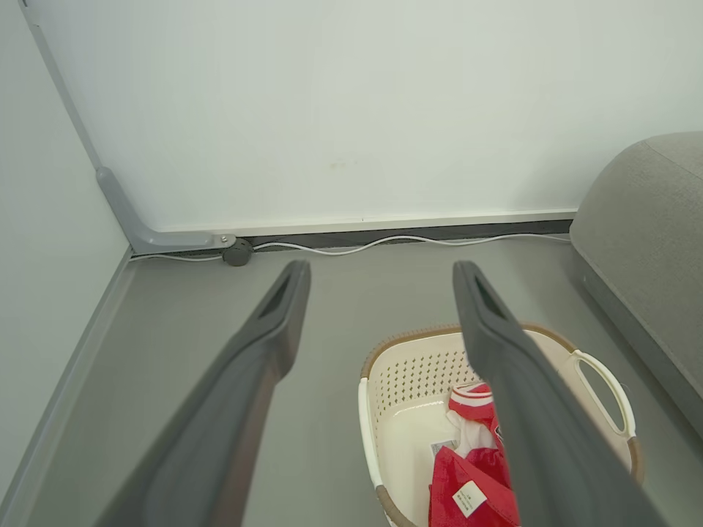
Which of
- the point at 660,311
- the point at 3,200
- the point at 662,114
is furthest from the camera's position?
the point at 662,114

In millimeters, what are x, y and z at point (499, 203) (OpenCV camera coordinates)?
(309, -126, 729)

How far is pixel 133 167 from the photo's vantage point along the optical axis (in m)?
0.589

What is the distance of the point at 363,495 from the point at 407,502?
0.051m

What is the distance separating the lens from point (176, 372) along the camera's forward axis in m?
0.533

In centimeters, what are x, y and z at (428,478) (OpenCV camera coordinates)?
(9.4, 26.1, 43.2)

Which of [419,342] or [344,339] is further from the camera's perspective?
[344,339]

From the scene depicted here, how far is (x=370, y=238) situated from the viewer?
29.03 inches

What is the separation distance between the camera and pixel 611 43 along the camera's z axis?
1.740ft

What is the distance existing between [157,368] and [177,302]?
0.414ft

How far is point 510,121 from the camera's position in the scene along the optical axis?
60.8 cm

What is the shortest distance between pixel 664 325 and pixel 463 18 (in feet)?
1.665

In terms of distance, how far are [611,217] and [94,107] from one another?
792 mm

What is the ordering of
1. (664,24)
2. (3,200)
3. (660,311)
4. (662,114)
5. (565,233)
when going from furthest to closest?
(565,233) → (662,114) → (664,24) → (660,311) → (3,200)

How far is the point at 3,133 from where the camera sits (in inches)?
15.19

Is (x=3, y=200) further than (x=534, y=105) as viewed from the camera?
No

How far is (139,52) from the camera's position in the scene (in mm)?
480

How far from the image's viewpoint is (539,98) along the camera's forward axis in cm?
58.6

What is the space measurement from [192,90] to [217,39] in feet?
0.268

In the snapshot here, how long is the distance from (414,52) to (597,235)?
40.9cm

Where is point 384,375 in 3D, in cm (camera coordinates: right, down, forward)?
(4.0, 13.7, 44.0)

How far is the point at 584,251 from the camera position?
0.584m

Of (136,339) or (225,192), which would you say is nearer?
(136,339)
